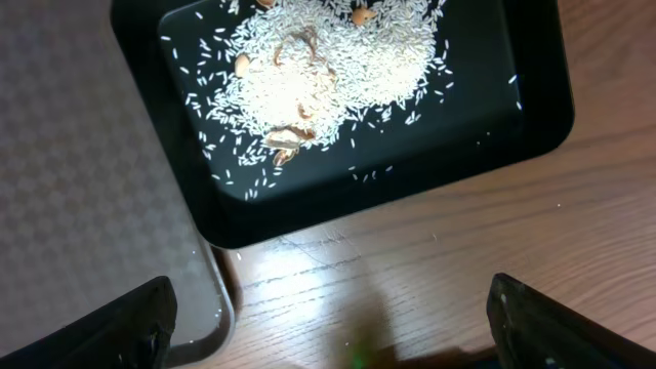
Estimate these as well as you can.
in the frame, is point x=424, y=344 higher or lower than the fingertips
lower

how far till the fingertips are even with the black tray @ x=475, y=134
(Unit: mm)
183 mm

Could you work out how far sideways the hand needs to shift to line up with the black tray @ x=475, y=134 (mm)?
right: 117 mm

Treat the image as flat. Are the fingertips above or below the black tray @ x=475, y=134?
below

